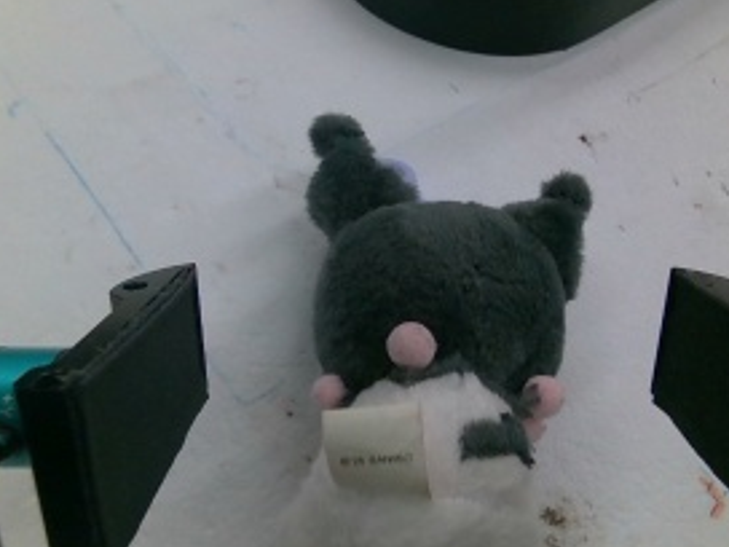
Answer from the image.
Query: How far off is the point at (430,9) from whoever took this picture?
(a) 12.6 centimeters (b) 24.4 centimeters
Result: (b)
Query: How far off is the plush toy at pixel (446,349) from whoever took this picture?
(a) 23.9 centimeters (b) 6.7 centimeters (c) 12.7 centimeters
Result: (c)
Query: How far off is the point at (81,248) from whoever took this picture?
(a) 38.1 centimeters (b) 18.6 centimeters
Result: (b)
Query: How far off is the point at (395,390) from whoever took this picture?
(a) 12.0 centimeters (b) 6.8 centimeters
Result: (a)
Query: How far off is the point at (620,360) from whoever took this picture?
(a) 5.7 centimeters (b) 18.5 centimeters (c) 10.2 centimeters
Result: (b)
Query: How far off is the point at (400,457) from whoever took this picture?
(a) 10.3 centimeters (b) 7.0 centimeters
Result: (a)
